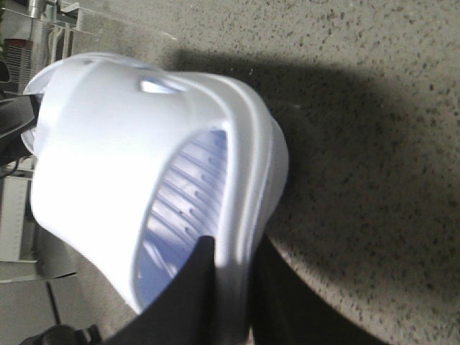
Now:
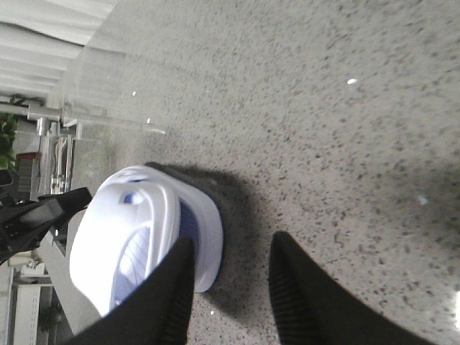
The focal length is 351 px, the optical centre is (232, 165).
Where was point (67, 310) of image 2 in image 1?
hidden
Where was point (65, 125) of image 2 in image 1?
[62, 9]
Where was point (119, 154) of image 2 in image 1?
[139, 51]
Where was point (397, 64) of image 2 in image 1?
out of view
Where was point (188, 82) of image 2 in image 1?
out of view
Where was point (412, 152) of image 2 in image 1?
out of view
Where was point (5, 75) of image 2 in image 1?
out of view
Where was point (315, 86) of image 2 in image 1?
out of view
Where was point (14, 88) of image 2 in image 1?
out of view
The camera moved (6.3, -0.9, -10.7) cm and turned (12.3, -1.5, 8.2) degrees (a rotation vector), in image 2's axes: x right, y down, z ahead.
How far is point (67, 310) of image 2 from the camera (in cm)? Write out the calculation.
Same point in image 1: hidden, so can't triangulate
Estimated depth ≈ 78.2 cm
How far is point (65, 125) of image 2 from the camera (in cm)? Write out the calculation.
Same point in image 1: (62, 9)
Lens distortion: small
Without the rotation = (62, 9) rotated by (-12.3, 1.5, -8.2) degrees = (69, 116)
Disparity in y = 116 − 125 = -9 px, too small to triangulate
Estimated depth ≈ 106.4 cm
